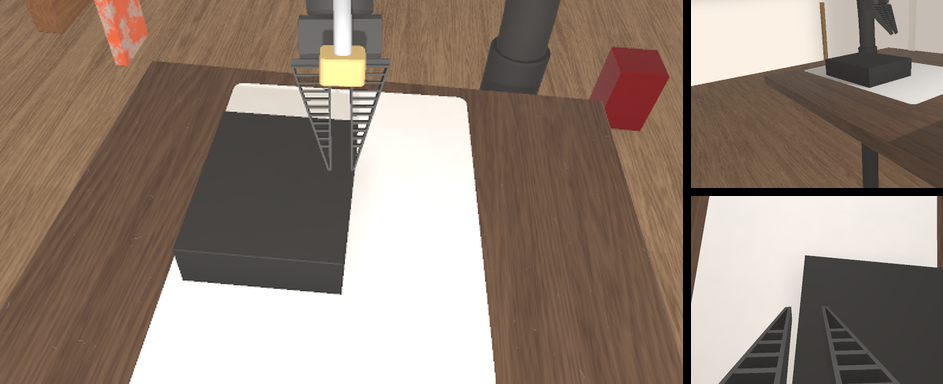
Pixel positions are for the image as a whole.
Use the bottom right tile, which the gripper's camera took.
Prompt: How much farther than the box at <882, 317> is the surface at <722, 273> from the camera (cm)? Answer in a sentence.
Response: Subtracting the depth of the box at <882, 317> from that of the surface at <722, 273> gives 5.0 cm.

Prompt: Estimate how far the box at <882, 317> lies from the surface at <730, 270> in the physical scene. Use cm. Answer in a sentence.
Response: The 3D distance between the surface at <730, 270> and the box at <882, 317> comes to 20.2 cm.

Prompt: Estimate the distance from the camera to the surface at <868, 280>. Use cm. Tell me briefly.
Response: The surface at <868, 280> sits 17.4 cm from the camera.

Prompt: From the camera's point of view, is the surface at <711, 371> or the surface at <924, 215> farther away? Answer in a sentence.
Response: Of the surface at <924, 215> and the surface at <711, 371>, the more remote from the camera is the surface at <924, 215>.

